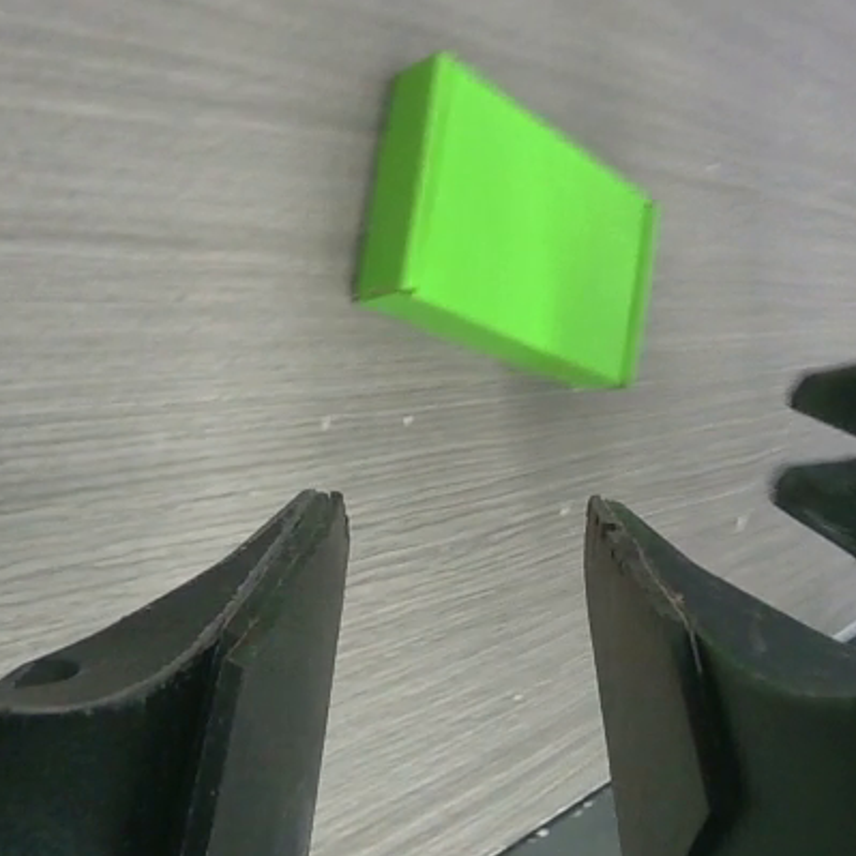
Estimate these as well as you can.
Checking: how far is the box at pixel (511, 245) from my camera right now? Reply in plain English. Answer: The box sits about 29.4 cm away.
what's the side-to-side gap from the fingers to the box
Reply in plain English. Answer: 1.5 cm right, more or less.
